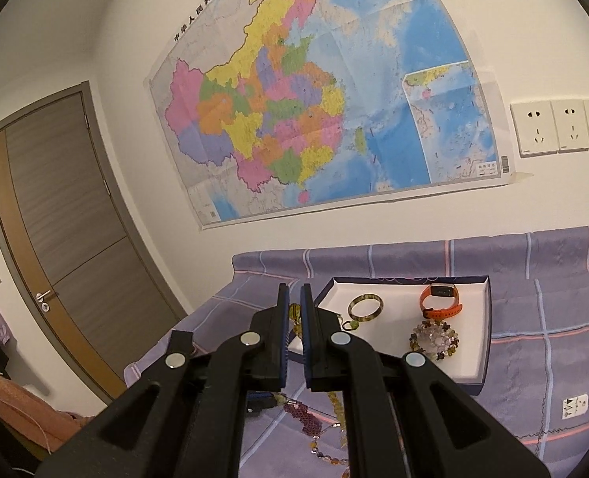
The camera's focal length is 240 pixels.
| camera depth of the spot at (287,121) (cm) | 46.1 |
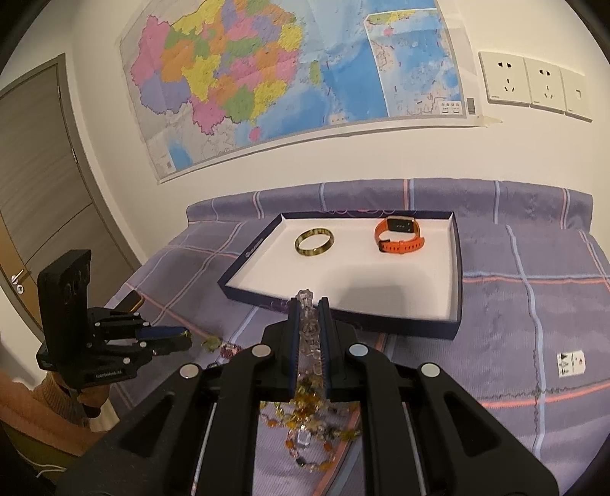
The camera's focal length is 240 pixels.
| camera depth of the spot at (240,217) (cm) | 58.2 |
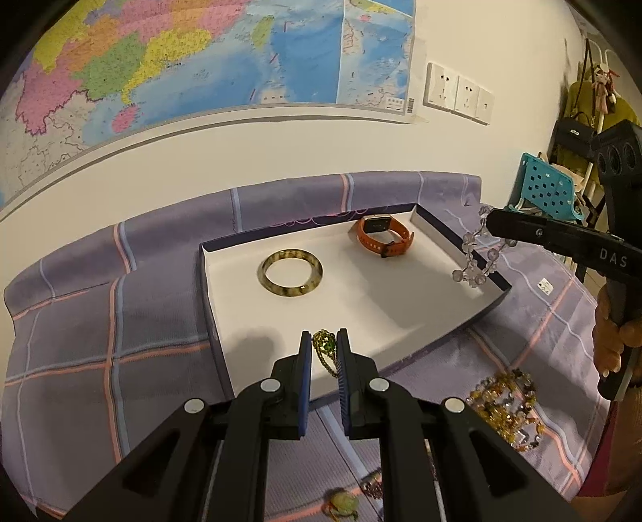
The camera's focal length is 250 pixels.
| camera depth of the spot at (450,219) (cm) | 36.9 |
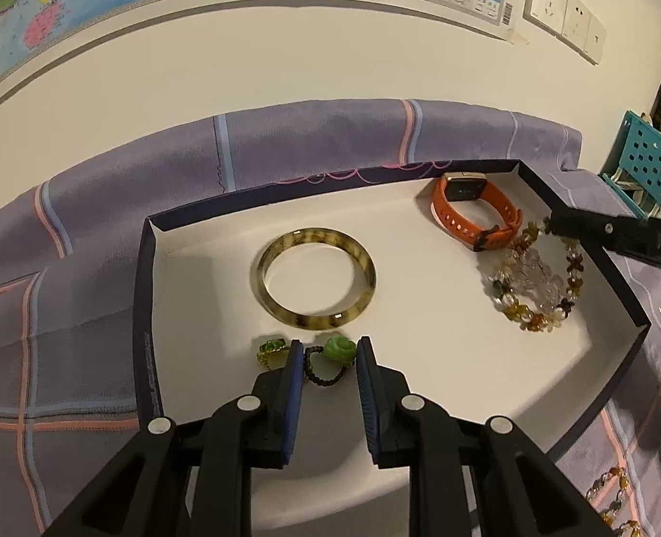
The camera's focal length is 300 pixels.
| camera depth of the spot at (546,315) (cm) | 14.2 |
